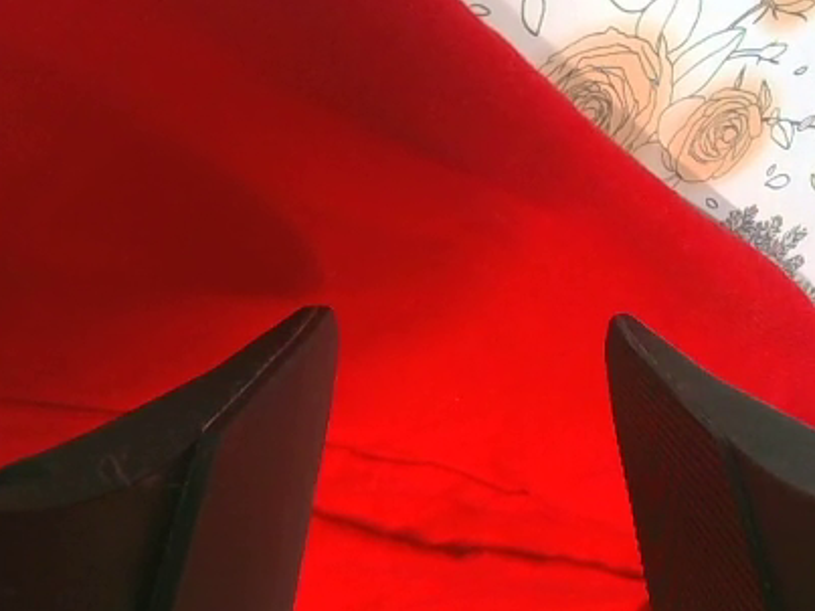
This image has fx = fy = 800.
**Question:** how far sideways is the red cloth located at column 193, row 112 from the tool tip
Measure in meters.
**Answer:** left 0.041

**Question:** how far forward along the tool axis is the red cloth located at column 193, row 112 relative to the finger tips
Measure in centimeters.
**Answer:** 0.9

